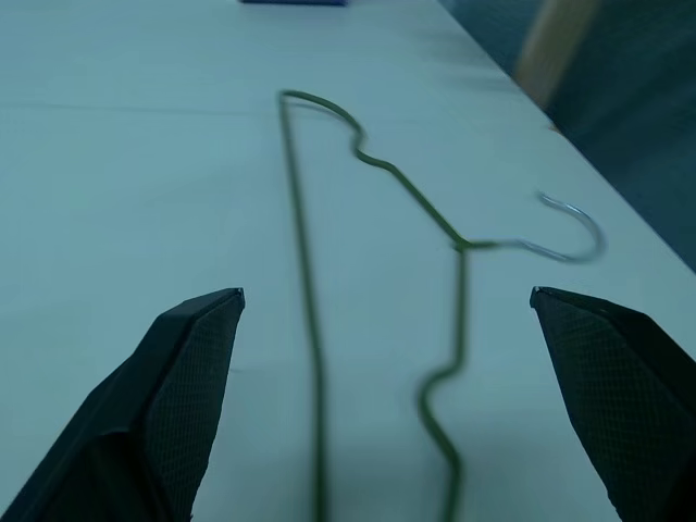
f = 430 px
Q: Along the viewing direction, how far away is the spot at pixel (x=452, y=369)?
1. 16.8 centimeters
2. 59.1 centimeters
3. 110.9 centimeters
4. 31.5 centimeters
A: 1
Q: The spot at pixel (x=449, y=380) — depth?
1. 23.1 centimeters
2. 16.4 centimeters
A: 2
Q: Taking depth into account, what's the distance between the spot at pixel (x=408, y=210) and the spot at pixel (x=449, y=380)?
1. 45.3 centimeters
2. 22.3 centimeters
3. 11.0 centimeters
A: 3
